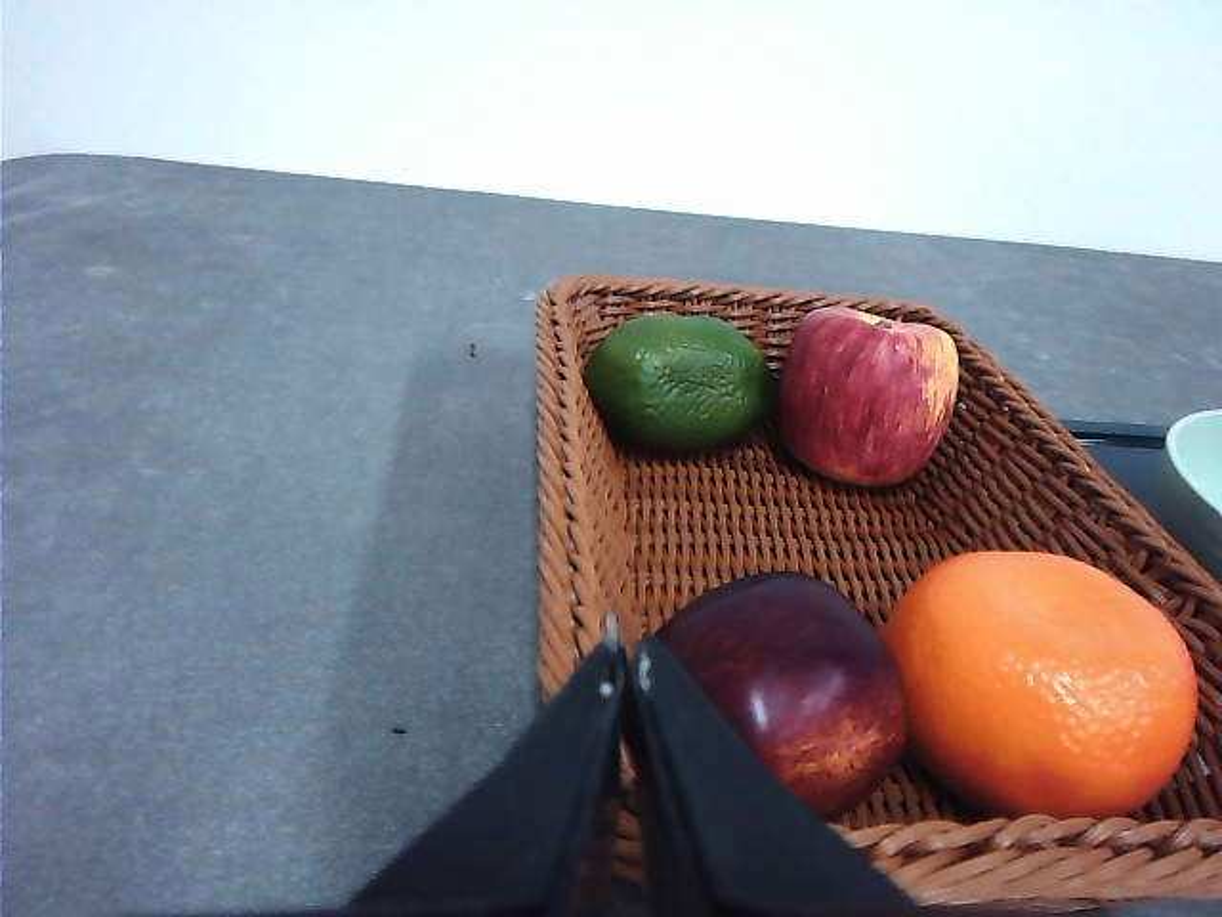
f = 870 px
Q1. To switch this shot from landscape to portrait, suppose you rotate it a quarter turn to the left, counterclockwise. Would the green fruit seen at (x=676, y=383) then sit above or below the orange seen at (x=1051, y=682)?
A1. Below.

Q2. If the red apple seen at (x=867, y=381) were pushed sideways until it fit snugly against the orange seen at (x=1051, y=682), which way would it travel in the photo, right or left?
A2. Right.

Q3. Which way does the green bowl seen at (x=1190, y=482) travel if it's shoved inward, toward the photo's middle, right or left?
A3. Left.

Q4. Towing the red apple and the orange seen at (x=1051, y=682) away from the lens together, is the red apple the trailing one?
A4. No.

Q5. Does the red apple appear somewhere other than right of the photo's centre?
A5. No.

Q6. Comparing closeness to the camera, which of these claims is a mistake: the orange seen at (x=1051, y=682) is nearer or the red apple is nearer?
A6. The red apple is nearer.

